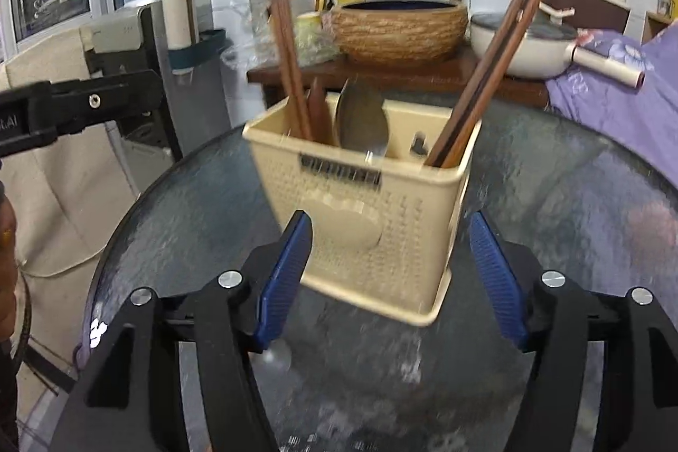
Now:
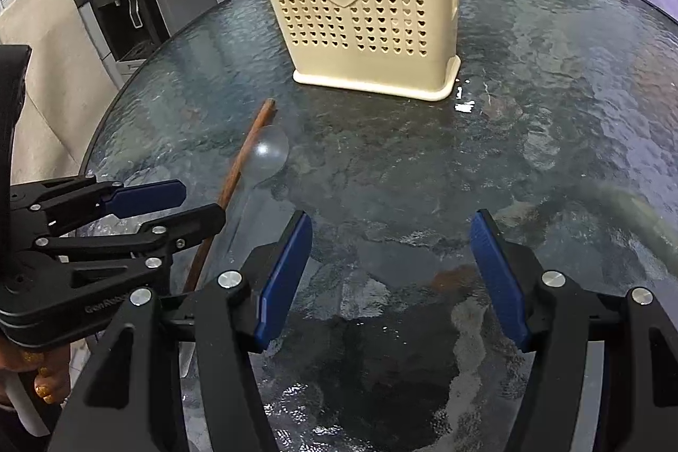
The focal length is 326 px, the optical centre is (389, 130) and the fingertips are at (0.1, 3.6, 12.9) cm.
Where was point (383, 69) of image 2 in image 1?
[378, 294]
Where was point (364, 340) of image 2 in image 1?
out of view
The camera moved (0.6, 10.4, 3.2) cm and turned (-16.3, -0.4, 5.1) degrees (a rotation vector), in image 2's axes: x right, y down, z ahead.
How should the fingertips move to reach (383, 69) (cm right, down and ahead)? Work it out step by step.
Same point in image 1: (378, 294)
Lens distortion: too large to triangulate
Depth: about 23.2 cm
Right of the camera = (x - centre x) * depth / focal length = (383 - 389) * 23.2 / 326 = -0.4 cm
Down from the camera = (y - centre y) * depth / focal length = (69 - 130) * 23.2 / 326 = -4.3 cm
Offset = (right, down, depth) - fingertips = (-0.4, -4.3, 23.2) - (0.1, 3.6, 12.9) = (-0.5, -7.9, 10.3) cm
Is that point where the fingertips would close? no
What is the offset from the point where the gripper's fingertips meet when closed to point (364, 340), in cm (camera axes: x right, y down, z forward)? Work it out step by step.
Same point in image 1: out of view, so can't triangulate
Depth: about 12.5 cm
Right of the camera: about -1.1 cm
Down from the camera: about 9.5 cm
Offset = (right, down, depth) - fingertips = (-1.1, 9.5, 12.5) - (0.1, 3.6, 12.9) = (-1.2, 5.9, -0.4) cm
Is that point where the fingertips would close? no
